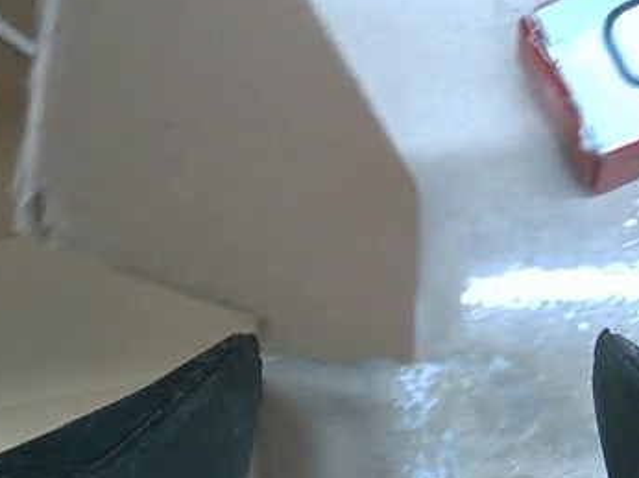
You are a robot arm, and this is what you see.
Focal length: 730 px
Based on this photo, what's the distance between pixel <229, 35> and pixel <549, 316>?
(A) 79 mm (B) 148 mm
B
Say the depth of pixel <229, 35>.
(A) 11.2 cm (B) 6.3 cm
A
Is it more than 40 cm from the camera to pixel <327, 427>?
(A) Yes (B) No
B
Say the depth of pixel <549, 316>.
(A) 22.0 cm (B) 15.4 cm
A
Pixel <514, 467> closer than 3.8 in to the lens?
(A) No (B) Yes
A
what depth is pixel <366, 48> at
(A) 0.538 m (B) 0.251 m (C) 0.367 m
B
